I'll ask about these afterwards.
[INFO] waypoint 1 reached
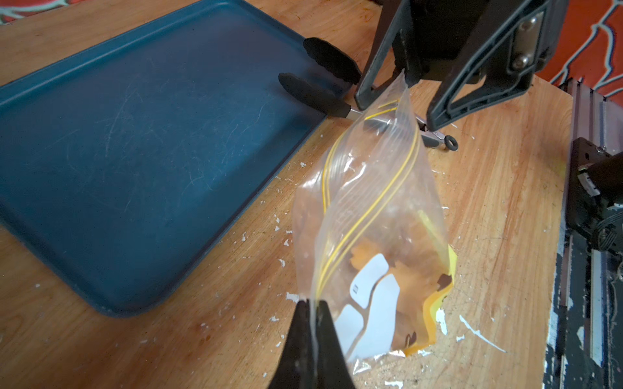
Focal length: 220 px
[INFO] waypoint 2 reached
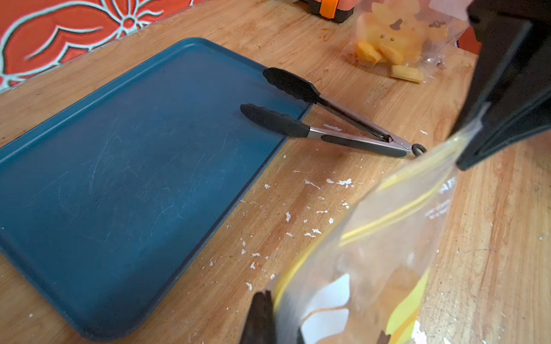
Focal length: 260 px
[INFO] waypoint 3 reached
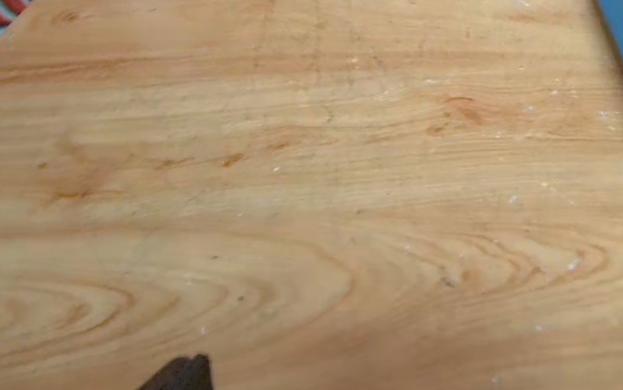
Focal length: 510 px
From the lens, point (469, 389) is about 7.0 inches away.
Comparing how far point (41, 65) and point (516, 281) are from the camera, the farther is point (41, 65).
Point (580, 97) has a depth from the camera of 9.1 inches.
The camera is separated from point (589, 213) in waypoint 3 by 7.7 inches.
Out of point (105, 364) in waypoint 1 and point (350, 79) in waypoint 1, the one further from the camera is point (350, 79) in waypoint 1.
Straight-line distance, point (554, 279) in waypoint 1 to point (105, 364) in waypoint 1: 17.4 inches.
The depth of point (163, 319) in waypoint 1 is 6.8 inches.
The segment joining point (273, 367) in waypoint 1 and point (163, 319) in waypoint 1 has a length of 3.7 inches.
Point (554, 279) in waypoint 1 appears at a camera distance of 10.1 inches.
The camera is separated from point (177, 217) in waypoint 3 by 10.1 inches.
